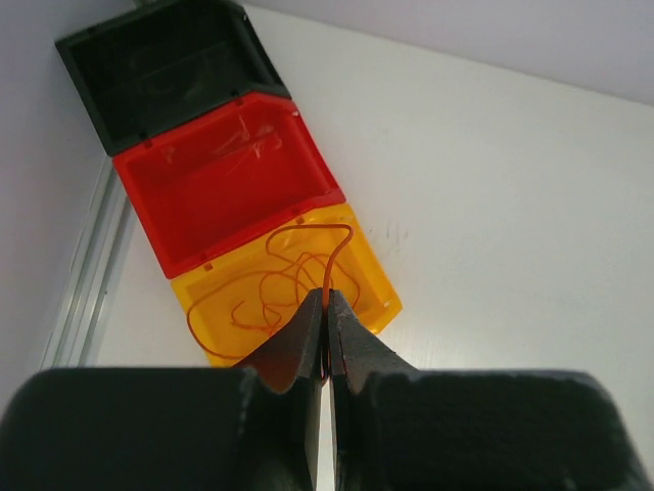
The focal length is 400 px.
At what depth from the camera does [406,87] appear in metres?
0.460

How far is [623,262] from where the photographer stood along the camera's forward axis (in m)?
0.447

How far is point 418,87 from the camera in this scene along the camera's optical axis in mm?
461

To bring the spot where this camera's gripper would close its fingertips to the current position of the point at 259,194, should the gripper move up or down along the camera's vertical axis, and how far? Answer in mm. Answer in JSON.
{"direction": "up", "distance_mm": 77}

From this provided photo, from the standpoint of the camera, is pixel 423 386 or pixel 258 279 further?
pixel 258 279

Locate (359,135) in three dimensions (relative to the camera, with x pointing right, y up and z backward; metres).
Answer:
(0.033, 0.130, -0.447)

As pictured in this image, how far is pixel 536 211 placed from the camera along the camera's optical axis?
448 mm

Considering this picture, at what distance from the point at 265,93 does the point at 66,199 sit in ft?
0.784

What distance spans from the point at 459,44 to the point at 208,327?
40.7cm

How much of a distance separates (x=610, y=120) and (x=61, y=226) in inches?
24.90

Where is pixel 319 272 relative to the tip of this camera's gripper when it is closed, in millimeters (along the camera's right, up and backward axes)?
(-9, -4, -267)

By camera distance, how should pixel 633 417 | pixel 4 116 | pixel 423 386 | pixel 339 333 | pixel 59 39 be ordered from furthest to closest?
pixel 633 417
pixel 59 39
pixel 4 116
pixel 339 333
pixel 423 386

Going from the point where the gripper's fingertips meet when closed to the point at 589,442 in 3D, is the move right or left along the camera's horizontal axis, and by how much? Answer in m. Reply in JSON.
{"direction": "right", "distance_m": 0.021}

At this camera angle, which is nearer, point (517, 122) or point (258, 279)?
point (258, 279)

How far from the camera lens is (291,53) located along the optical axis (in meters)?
0.457

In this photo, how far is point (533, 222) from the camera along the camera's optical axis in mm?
446

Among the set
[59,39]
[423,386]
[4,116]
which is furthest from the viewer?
[59,39]

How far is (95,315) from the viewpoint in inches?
16.52

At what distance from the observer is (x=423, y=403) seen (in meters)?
0.032

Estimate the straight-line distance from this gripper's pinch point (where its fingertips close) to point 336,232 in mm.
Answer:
257

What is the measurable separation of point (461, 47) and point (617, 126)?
0.210 meters

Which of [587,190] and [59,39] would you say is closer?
[59,39]

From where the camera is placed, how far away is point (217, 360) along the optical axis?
1.086 feet

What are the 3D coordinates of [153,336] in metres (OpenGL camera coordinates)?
(-0.178, -0.085, -0.403)

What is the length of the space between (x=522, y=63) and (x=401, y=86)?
0.144 meters

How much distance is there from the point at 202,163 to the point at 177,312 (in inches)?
6.14

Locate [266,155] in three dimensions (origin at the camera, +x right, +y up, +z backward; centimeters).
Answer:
(-6.8, 10.3, -43.0)
